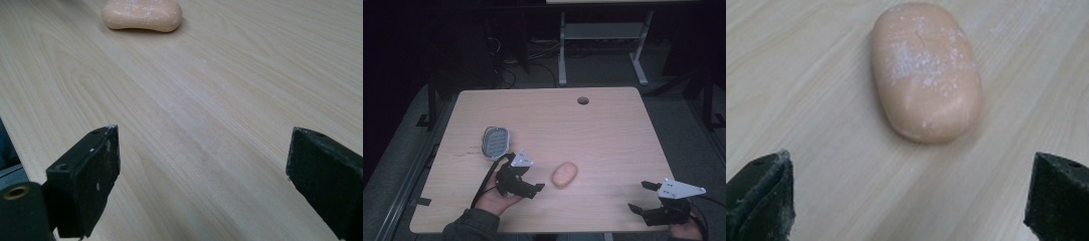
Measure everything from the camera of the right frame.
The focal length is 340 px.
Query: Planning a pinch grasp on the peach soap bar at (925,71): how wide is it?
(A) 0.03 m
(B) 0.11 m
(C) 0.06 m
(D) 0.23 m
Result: C
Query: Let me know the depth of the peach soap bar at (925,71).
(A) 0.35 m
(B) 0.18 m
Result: B
